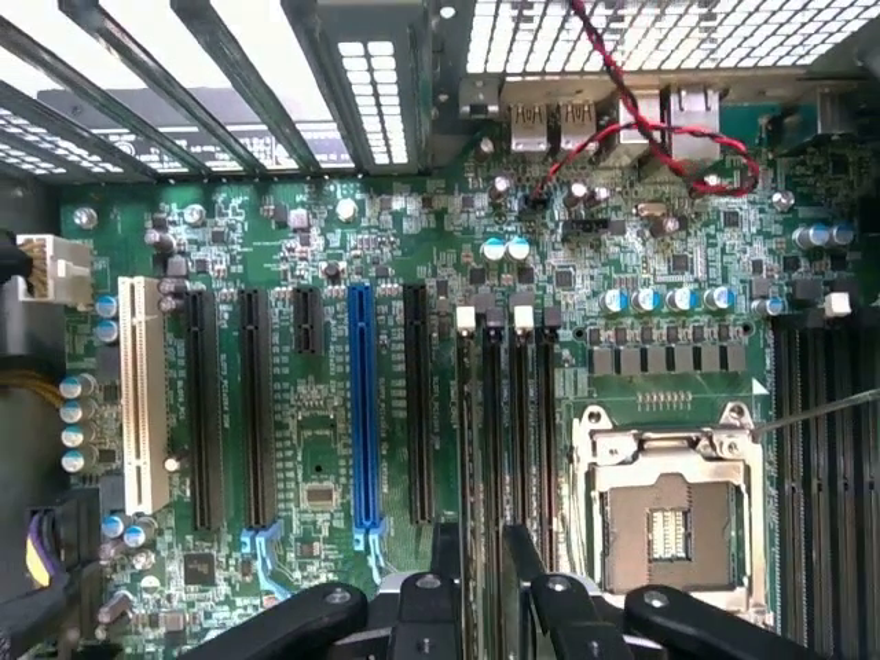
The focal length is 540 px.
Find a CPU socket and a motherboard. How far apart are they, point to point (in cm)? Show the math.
CPU socket: at (674, 495), depth ≈ 20.8 cm
Motherboard: at (322, 370), depth ≈ 20.8 cm
Gap across the image ≈ 14.4 cm
Depth gap = 20.8 - 20.8 = 0.0 cm
Straight-line distance = √(gap across the image² + depth gap²) = √(14.4² + 0.0²) = 14.4 cm
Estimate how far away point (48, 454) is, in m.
0.201
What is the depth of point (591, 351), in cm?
20.5
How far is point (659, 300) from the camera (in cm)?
20.2
